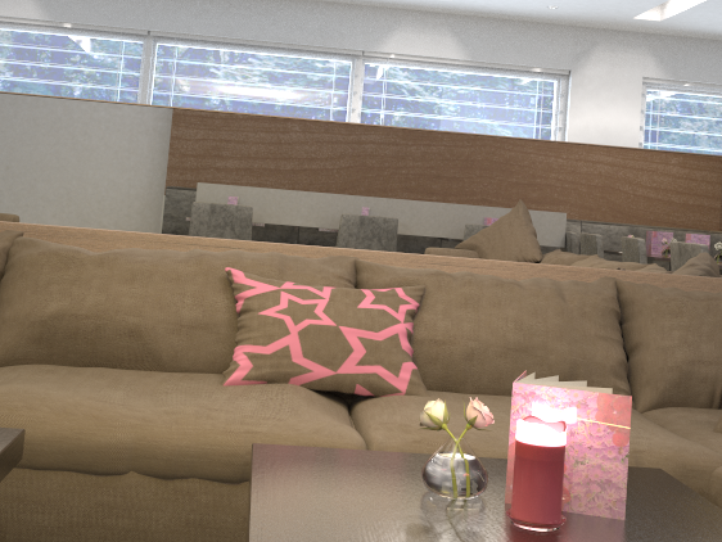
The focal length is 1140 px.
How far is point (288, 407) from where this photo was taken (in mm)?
2254

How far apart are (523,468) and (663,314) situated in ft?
4.45

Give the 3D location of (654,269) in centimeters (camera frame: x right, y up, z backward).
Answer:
(77, 1, -299)

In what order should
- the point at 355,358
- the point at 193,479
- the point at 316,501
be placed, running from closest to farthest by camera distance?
the point at 316,501
the point at 193,479
the point at 355,358

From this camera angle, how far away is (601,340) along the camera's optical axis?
2.66 m

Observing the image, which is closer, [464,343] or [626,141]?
[464,343]

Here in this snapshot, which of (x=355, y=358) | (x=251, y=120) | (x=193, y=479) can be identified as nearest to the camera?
(x=193, y=479)

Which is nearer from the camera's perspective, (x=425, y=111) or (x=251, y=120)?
(x=251, y=120)

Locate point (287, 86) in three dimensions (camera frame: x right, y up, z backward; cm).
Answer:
(-62, 154, -944)

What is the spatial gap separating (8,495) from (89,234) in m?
0.95

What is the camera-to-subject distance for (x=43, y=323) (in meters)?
2.50

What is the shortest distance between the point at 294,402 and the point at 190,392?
8.7 inches

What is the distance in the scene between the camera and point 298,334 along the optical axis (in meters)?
2.47

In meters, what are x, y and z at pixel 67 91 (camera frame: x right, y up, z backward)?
(-2.42, 1.47, -9.29)

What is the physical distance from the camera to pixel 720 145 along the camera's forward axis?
979 cm

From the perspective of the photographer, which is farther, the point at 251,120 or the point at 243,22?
the point at 243,22

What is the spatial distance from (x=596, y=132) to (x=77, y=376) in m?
7.68

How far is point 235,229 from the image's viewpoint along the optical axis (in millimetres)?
2889

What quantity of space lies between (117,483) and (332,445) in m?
0.38

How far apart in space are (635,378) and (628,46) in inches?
289

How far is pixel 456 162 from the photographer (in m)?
2.93

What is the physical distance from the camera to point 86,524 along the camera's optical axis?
2049 millimetres

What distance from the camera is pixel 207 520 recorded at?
2066 millimetres
